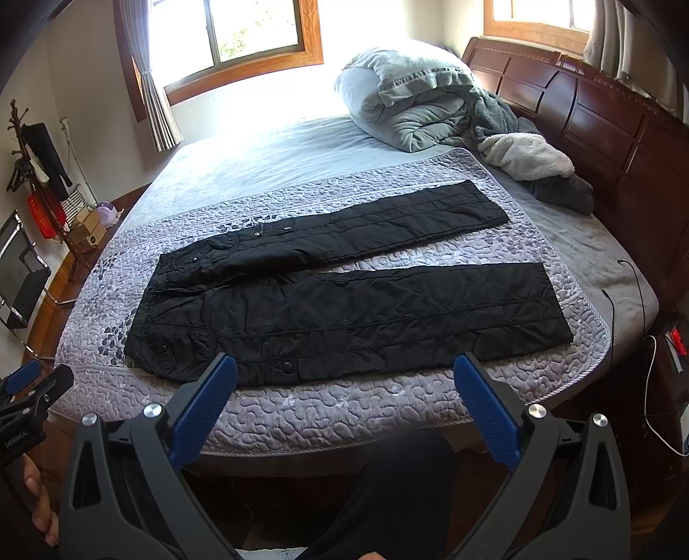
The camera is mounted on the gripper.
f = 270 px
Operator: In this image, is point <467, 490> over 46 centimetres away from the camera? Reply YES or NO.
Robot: YES
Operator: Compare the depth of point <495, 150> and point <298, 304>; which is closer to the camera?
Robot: Point <298, 304> sits closer.
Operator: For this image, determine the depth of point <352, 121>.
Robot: Roughly 125.9 centimetres from the viewpoint.
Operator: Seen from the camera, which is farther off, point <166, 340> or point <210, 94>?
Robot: Point <210, 94>, by depth.
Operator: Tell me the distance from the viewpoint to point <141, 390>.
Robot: I'd say 38.5 centimetres.
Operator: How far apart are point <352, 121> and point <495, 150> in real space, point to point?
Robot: ~82.5 centimetres
